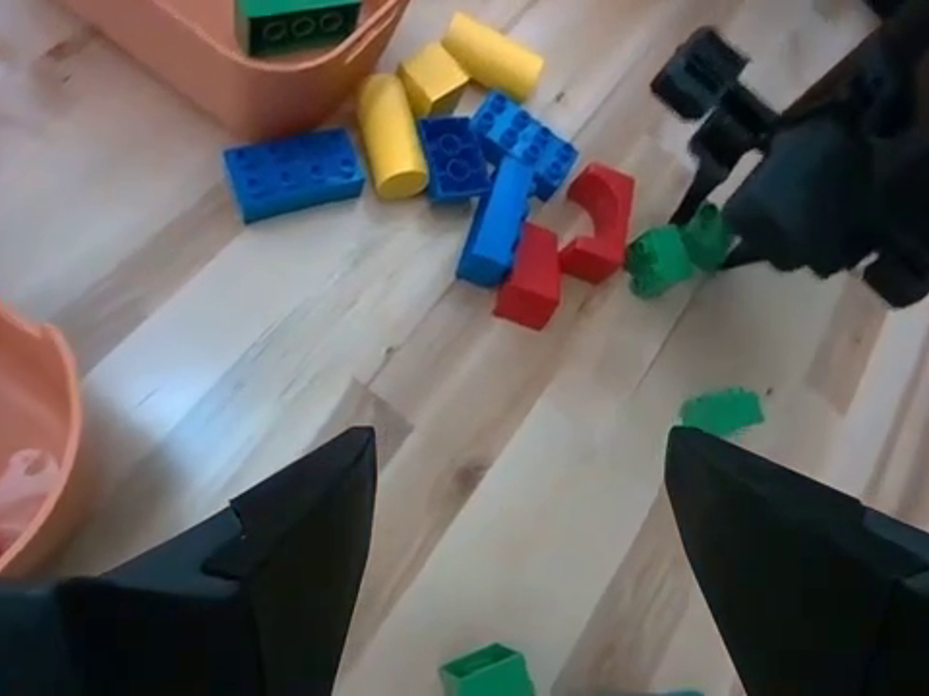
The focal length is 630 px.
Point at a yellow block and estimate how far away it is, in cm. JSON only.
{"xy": [502, 64], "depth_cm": 36.9}
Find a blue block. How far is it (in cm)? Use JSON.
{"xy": [299, 173], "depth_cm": 31.4}
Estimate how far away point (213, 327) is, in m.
0.30
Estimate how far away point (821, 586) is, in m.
0.07
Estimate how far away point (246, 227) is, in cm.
31.9
